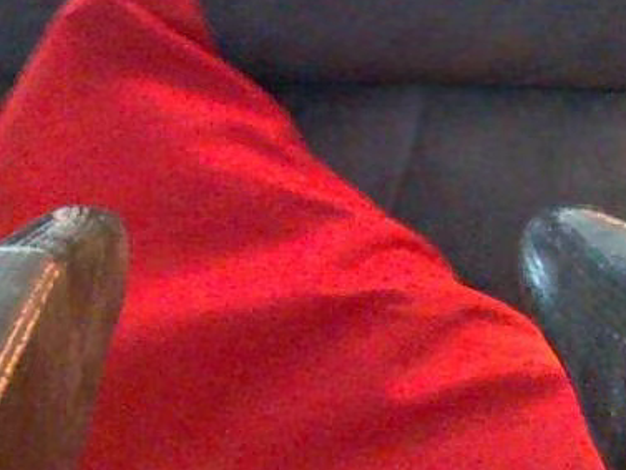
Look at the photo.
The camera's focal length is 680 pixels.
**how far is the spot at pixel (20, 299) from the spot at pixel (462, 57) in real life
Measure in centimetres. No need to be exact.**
47 cm.

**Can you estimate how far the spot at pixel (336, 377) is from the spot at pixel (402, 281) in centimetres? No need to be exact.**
7 cm.

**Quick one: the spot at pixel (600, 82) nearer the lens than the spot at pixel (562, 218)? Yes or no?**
No.

